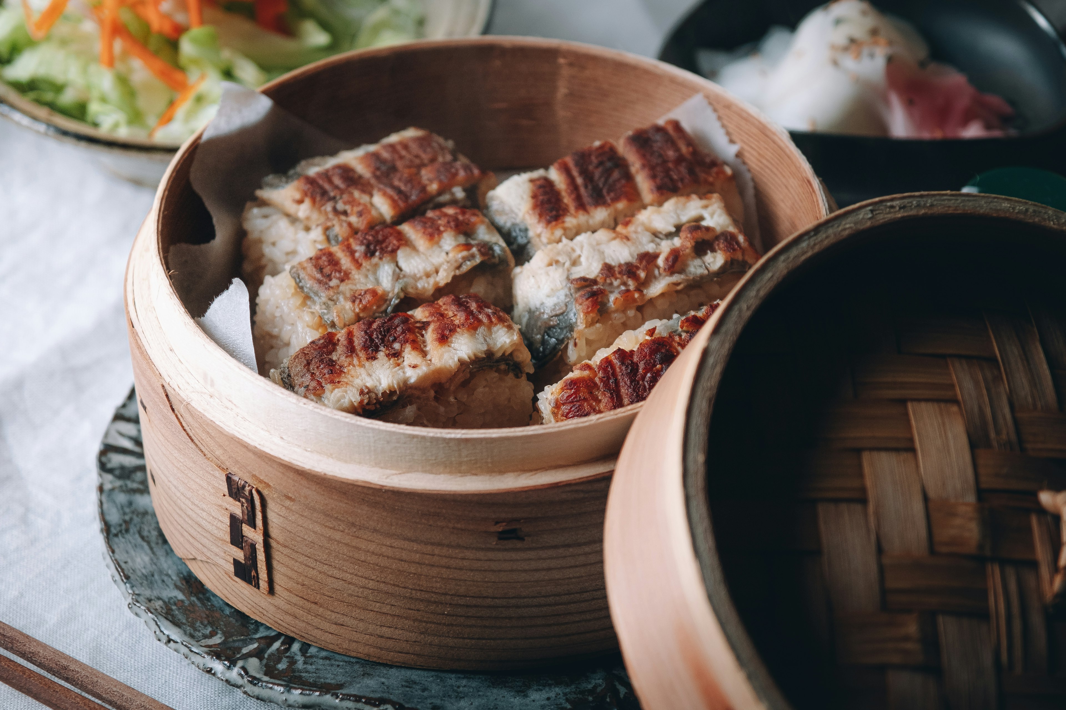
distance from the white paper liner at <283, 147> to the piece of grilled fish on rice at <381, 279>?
roughly 7.0 centimetres

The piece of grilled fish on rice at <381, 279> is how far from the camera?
roughly 28.8 centimetres

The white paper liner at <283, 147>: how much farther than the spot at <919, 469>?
roughly 11.2 centimetres

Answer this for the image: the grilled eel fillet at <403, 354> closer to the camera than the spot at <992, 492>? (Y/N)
N

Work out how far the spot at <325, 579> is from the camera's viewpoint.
roughly 26.2 centimetres

